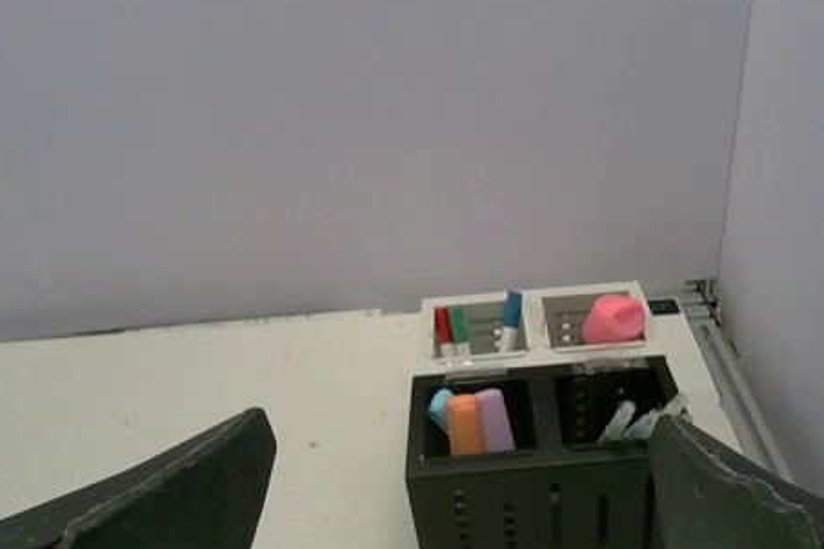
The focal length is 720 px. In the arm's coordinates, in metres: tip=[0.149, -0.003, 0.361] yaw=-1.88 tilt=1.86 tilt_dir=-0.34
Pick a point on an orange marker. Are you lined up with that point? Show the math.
Orange marker: at (466, 437)
Where the gripper would land if lowered vertically: below the picture
Offset right in the picture ~ -0.032 m
Offset up in the picture ~ 0.258 m
Picture right, in the arm's axes = (cos(yaw), sin(yaw)) = (cos(-1.88), sin(-1.88)) = (-0.304, -0.953)
Picture up, in the arm's axes = (-sin(yaw), cos(yaw)) = (0.953, -0.304)
Move = offset right * picture right + offset up * picture up = -0.032 * (-0.304, -0.953) + 0.258 * (0.953, -0.304) = (0.256, -0.048) m
Target = tip + move = (0.149, -0.003) + (0.256, -0.048) = (0.405, -0.051) m
Length of the move = sqrt(0.256**2 + (-0.048)**2) = 0.260 m
Lined up (within 0.02 m)? 0.260 >= 0.02, so no
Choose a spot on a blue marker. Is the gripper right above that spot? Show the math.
Blue marker: at (512, 319)
Where the gripper would land if lowered vertically: below the picture
Offset right in the picture ~ 0.003 m
Offset up in the picture ~ 0.391 m
Picture right, in the arm's axes = (cos(yaw), sin(yaw)) = (cos(-1.88), sin(-1.88)) = (-0.304, -0.953)
Picture up, in the arm's axes = (-sin(yaw), cos(yaw)) = (0.953, -0.304)
Move = offset right * picture right + offset up * picture up = 0.003 * (-0.304, -0.953) + 0.391 * (0.953, -0.304) = (0.372, -0.122) m
Target = tip + move = (0.149, -0.003) + (0.372, -0.122) = (0.521, -0.125) m
Length of the move = sqrt(0.372**2 + (-0.122)**2) = 0.391 m
Lined up (within 0.02 m)? 0.391 >= 0.02, so no
